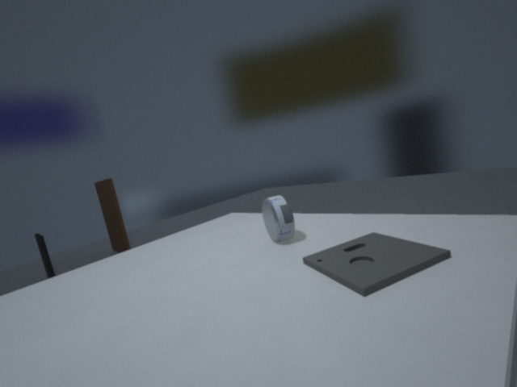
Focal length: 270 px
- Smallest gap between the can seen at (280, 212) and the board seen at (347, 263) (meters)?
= 0.087
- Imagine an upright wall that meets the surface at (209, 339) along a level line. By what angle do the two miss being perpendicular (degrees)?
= 0
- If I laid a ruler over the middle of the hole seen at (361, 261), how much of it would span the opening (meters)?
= 0.030
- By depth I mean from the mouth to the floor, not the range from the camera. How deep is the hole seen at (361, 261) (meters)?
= 0.005
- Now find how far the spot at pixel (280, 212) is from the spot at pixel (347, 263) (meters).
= 0.160
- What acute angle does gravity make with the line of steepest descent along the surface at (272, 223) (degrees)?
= 1
